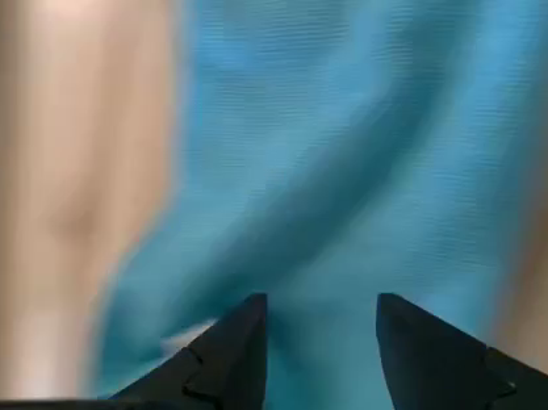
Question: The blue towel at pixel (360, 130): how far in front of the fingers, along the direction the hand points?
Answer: 2.2 in.

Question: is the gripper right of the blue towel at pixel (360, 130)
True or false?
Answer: False.

